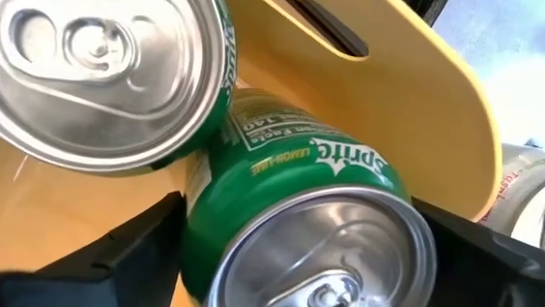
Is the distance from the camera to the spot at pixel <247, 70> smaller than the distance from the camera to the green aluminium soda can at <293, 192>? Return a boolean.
False
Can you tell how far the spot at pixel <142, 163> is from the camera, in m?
0.078 meters
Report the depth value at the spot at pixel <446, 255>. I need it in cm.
8.2 centimeters
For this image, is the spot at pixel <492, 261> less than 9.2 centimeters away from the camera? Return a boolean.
True
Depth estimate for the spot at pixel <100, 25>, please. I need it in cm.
7.0 centimeters
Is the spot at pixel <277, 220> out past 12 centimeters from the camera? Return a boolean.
False
